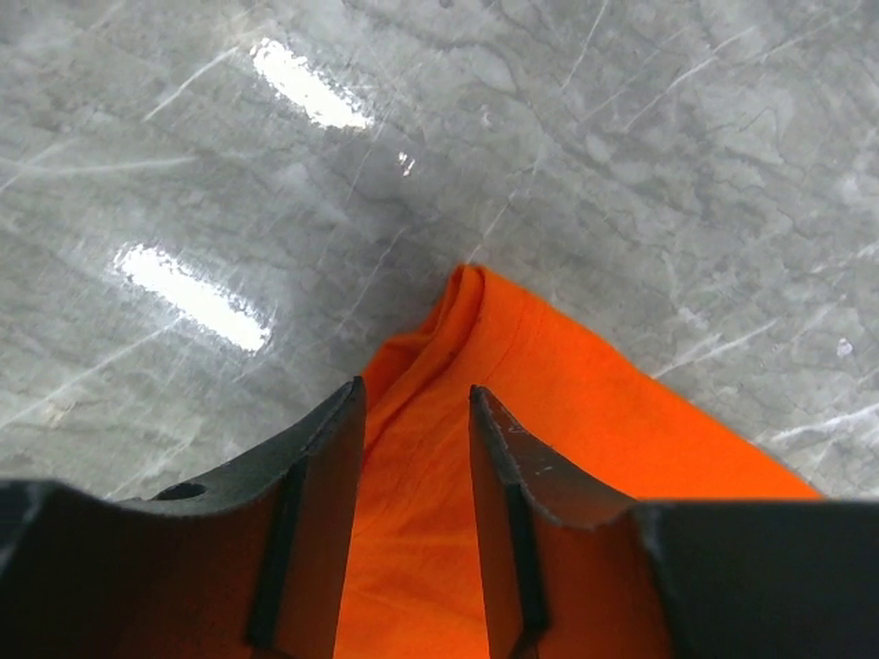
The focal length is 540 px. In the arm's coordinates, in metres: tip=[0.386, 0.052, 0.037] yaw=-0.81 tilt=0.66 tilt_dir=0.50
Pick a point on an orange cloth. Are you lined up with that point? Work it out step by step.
Orange cloth: at (414, 591)
Where the gripper would land if lowered vertically: (406, 373)
Error right in the image ≈ 0.003 m
Error up in the image ≈ -0.084 m
Image right, in the arm's axes = (cos(yaw), sin(yaw)) = (cos(-0.81), sin(-0.81)) = (0.689, -0.724)
Image up, in the arm's axes = (-sin(yaw), cos(yaw)) = (0.724, 0.689)
Move = error right × image right + error up × image up = 0.003 × (0.689, -0.724) + (-0.084) × (0.724, 0.689) = (-0.059, -0.060) m
Target = tip + move = (0.386, 0.052) + (-0.059, -0.060) = (0.327, -0.008) m
Length of the move = √((-0.059)² + (-0.060)²) = 0.084 m
Lined up (within 0.02 m)? 0.084 ≥ 0.02, so no
